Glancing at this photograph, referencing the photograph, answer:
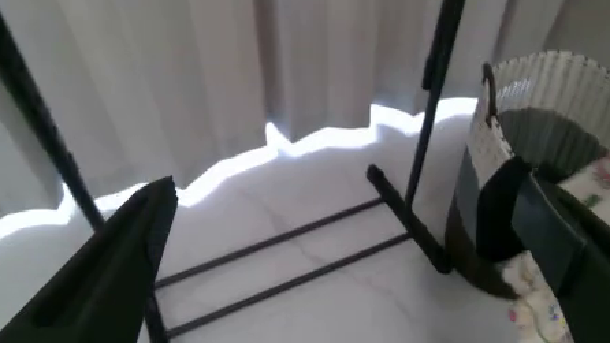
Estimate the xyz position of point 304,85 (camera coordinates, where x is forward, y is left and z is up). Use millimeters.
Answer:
(1274, 2, 240)

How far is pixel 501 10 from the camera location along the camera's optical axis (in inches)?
54.67

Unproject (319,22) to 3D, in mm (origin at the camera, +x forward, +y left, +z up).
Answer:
(1173, -37, 381)

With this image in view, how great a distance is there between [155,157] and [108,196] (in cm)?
18.2

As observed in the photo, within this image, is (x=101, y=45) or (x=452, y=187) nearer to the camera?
(x=101, y=45)

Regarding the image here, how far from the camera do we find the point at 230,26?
3.538 ft

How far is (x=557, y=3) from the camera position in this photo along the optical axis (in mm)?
1503

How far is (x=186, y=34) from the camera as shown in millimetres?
1043

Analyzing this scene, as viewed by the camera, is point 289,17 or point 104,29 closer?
point 104,29

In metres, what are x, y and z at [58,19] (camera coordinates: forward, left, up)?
(0.922, 0.499, 0.306)

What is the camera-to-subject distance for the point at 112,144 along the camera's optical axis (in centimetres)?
114.5

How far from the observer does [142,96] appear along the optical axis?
1.075 meters

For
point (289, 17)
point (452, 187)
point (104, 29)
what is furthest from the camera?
point (452, 187)

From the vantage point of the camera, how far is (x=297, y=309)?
105.1 centimetres

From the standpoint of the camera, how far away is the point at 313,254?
1.166m

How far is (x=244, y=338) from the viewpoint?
100.0 centimetres

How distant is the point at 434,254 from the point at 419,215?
15.5cm

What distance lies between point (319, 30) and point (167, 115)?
447mm

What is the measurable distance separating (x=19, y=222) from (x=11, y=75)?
80.5cm

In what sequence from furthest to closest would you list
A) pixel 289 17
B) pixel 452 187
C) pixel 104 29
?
pixel 452 187
pixel 289 17
pixel 104 29

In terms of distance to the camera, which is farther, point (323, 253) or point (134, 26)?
point (323, 253)

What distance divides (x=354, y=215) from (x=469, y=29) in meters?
0.677

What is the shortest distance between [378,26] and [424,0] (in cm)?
14.2
